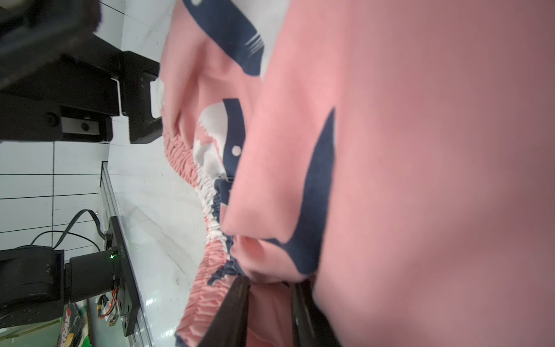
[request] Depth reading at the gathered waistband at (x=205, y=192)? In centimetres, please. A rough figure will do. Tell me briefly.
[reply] Maybe 10 cm.
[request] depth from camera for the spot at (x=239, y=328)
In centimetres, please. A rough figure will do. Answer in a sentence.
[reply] It's roughly 7 cm from the lens.
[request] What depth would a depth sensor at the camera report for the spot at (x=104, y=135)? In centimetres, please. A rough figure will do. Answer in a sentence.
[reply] It's about 14 cm away.
